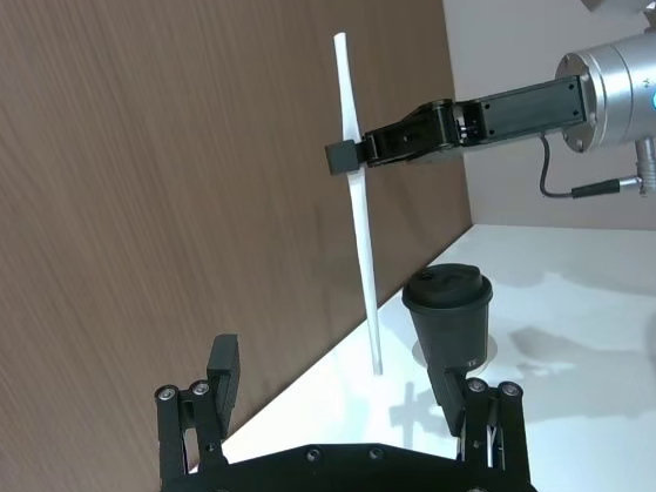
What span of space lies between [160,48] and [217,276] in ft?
0.704

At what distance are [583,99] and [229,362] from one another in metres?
0.227

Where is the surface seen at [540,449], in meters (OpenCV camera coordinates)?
(0.180, 0.172, 0.388)

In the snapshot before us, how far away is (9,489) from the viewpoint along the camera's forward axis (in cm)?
33.3

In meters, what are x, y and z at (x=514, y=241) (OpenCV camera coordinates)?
(0.313, -0.008, 0.782)

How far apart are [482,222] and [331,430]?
1.828ft

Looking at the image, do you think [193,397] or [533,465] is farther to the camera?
[533,465]

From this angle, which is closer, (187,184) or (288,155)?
(187,184)

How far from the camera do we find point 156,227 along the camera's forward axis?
40.8 cm

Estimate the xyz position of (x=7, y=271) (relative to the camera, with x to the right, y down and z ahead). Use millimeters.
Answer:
(-231, 19, 324)

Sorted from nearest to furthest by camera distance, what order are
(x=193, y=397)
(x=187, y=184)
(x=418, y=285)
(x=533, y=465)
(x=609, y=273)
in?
(x=193, y=397)
(x=533, y=465)
(x=187, y=184)
(x=418, y=285)
(x=609, y=273)

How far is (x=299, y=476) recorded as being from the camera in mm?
122

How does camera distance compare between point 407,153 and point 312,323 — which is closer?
point 407,153

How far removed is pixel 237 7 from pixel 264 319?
1.062 ft

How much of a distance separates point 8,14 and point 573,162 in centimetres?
74.3

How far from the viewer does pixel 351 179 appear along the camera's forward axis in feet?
0.932

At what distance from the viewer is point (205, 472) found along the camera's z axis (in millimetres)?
123

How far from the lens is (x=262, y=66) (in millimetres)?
485

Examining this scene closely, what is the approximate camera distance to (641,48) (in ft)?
0.798

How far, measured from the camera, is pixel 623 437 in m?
0.382

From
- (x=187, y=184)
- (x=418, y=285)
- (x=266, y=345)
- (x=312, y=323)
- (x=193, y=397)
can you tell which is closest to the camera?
(x=193, y=397)

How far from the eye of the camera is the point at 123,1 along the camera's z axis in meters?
0.373

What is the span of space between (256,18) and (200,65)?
92 millimetres
